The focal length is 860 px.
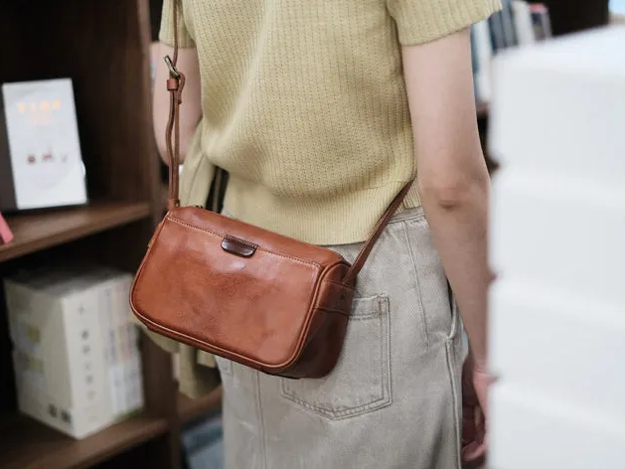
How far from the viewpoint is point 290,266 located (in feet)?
3.41

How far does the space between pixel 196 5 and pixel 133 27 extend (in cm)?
54

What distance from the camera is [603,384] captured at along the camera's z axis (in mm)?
347

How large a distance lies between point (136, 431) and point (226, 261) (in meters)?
0.78

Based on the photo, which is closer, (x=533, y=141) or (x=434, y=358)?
(x=533, y=141)

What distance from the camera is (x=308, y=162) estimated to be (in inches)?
40.7

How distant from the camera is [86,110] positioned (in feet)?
5.55

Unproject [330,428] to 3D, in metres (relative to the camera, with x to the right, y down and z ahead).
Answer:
(0.02, 0.25, 1.11)

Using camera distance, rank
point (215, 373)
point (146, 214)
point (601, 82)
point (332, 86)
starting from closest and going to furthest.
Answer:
point (601, 82)
point (332, 86)
point (215, 373)
point (146, 214)

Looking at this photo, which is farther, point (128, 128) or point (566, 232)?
point (128, 128)

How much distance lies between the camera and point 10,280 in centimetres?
172

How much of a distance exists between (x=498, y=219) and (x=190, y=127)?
0.98 meters

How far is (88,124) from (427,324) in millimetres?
915

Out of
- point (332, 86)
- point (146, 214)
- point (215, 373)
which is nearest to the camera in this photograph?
point (332, 86)

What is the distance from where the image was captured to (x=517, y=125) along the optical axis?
345 millimetres

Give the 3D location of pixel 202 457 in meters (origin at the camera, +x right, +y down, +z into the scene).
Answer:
(-0.27, 0.54, 2.10)

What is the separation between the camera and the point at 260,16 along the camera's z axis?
1.01 m

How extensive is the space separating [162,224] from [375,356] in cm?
32

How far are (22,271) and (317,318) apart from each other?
0.95 meters

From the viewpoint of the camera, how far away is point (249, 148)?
106 centimetres

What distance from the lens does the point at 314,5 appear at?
93 centimetres

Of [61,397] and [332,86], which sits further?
[61,397]

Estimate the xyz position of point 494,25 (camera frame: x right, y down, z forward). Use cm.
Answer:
(51, -59, 245)
